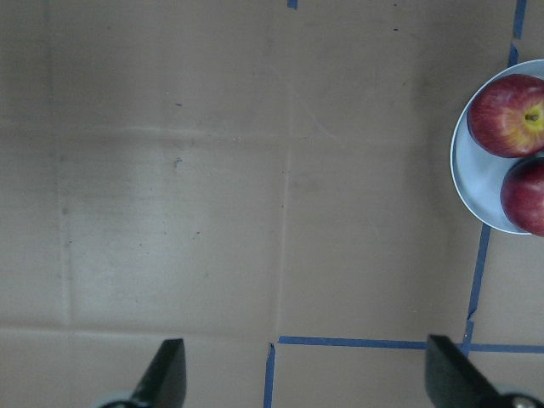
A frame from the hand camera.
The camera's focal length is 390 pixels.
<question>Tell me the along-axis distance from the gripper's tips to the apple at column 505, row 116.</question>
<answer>0.211 m</answer>
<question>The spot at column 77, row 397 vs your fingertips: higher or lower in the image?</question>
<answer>lower</answer>
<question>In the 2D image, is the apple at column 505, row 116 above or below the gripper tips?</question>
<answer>above</answer>
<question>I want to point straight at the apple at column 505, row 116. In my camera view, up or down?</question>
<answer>up</answer>
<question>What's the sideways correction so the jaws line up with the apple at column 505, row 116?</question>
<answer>right: 0.196 m</answer>
